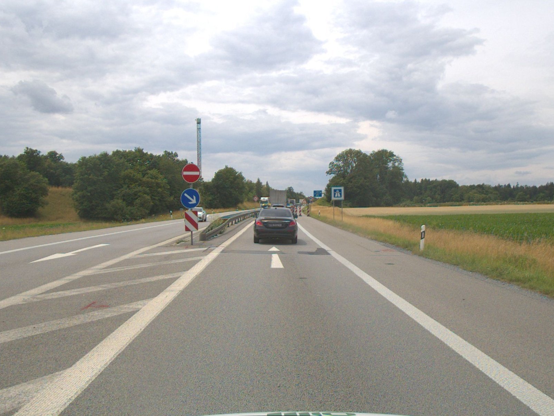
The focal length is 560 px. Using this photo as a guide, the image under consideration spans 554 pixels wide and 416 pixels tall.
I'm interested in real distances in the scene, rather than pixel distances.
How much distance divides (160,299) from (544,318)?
19.2 feet

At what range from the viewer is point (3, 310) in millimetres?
7910

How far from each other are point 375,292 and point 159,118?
46.4 feet

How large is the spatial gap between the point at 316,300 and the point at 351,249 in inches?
475

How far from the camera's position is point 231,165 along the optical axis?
22.6 meters

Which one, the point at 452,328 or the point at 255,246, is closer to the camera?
the point at 452,328

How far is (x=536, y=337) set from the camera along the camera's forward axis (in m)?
6.77

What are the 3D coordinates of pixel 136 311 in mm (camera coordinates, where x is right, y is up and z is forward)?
(-2021, -1423, 8090)

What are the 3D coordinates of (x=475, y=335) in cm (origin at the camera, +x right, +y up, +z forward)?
(247, -151, 692)

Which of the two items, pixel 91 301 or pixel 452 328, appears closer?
pixel 452 328

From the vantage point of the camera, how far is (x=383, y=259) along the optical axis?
17123mm

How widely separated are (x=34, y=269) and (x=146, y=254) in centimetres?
467

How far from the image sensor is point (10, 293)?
9.56m

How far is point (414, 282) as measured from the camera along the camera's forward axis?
1188 cm

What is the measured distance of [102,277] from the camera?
11894 mm

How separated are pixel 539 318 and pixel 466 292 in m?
2.56

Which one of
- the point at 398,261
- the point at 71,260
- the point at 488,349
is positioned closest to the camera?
the point at 488,349

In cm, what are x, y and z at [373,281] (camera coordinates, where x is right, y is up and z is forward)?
(206, -149, 1187)

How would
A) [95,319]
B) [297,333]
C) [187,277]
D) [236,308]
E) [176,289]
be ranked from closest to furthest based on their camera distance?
1. [297,333]
2. [95,319]
3. [236,308]
4. [176,289]
5. [187,277]

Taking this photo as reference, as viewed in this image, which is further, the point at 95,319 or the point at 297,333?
the point at 95,319

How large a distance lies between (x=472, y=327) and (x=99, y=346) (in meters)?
4.73

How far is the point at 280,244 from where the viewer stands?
2280 cm

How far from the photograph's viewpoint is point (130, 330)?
6.81 metres
